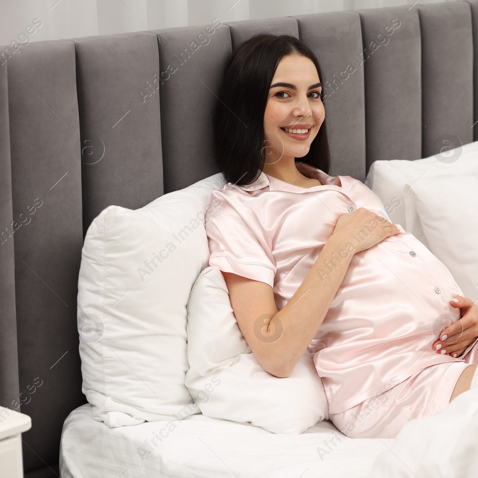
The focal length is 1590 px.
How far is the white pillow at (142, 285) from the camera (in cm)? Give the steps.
Endpoints: (164, 194), (137, 424)
Physical size ≈ 36.4 cm
Apparent size = √((164 − 137)² + (424 − 194)²) = 232 px
Distance = focal length × physical size ÷ apparent size = 1590 × 36.4 ÷ 232 = 249.5 cm
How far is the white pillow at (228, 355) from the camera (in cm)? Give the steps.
Endpoints: (190, 294), (327, 418)
Physical size ≈ 29.3 cm
Apparent size = √((327 − 190)² + (418 − 294)²) = 185 px
Distance = focal length × physical size ÷ apparent size = 1590 × 29.3 ÷ 185 = 251.8 cm
